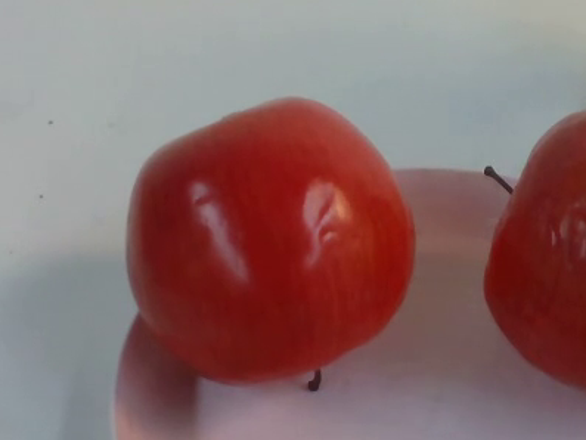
Prompt: Depth comparison between point (411, 349) and point (36, 163): which is farther?
Response: point (36, 163)

Prompt: Could you estimate how far point (378, 321) is from the camera?
Response: ~22.9 cm

Prompt: Could you estimate how far point (481, 303) is from the camera?
Response: ~28.8 cm

Prompt: camera distance: point (105, 192) less than point (512, 291)?
Response: no

Prompt: Between point (378, 321) and point (105, 192), what's the distance?
Response: ~15.7 cm

Prompt: Checking: how far is point (368, 350) from my camera right now?
Response: ~27.8 cm

Prompt: Find the distance between point (36, 163) and point (512, 291).
Response: ~22.0 cm

